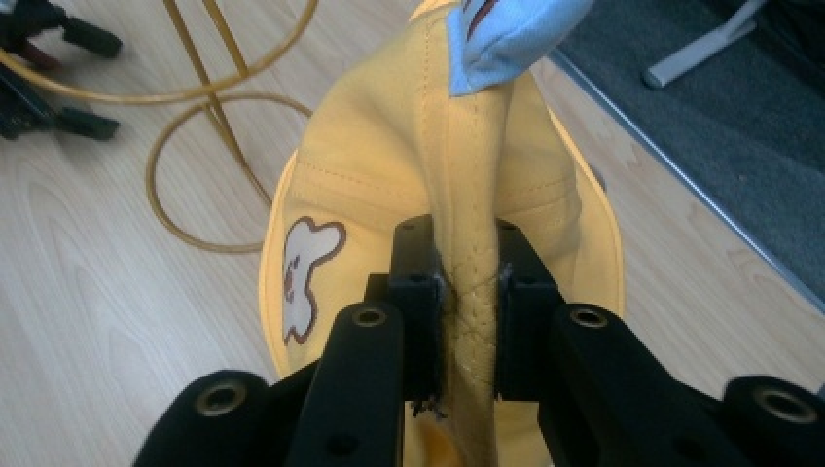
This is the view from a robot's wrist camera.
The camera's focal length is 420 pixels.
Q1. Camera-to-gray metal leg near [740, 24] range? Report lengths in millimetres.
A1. The gray metal leg near [740, 24] sits about 1302 millimetres away.

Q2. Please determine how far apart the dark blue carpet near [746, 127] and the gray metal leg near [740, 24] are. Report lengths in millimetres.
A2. It's about 331 millimetres.

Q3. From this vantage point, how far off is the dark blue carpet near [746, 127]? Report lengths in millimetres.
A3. Roughly 1264 millimetres from the viewpoint.

